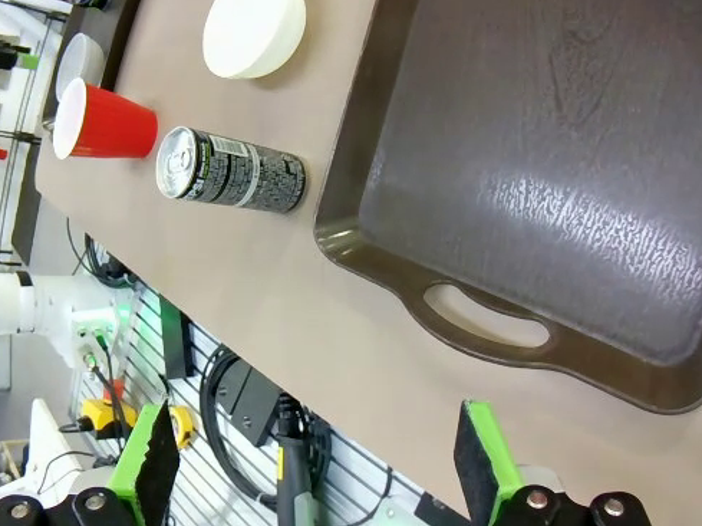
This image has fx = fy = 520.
Q1. Which is more close to camera, the red cup at (98, 124) or the bowl at (254, 23)?
A1. The bowl

Q2. What's the can at (204, 167)'s width?
A2. 0.048 m

Q3. Give an estimate of the distance between the bowl at (254, 23) and the red cup at (98, 124).
A3. 0.236 m

